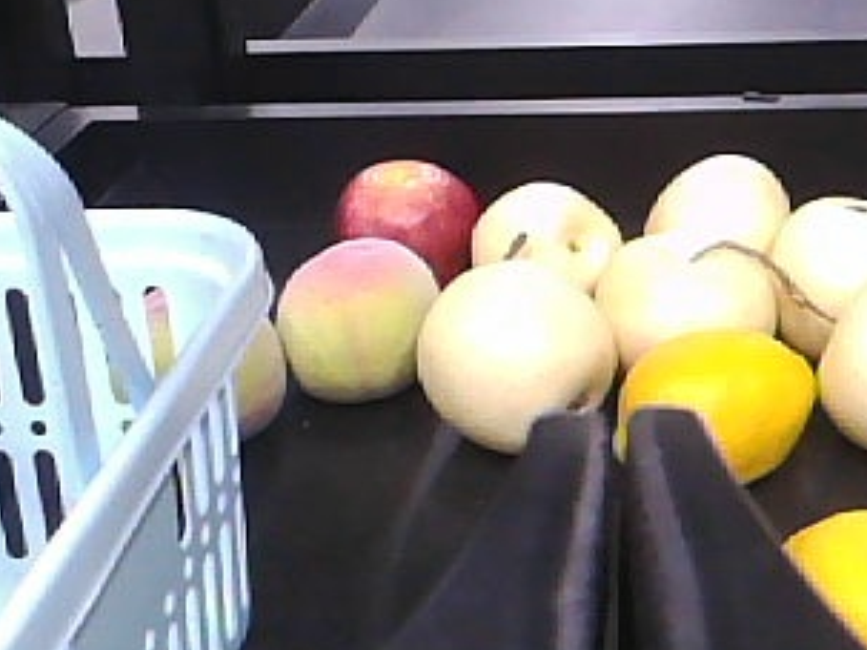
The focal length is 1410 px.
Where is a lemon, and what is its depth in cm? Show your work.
Pixel: (742, 379)
Edges: (629, 372), (805, 423)
Size in pixels = sqrt((805 - 629)**2 + (423 - 372)**2) = 183 px
Actual size ~ 7.5 cm
Depth = focal length * actual size / size in pixels = 1410 * 7.5 / 183 = 57.8 cm
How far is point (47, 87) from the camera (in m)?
0.917
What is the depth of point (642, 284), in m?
0.635
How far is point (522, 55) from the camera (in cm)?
90.9
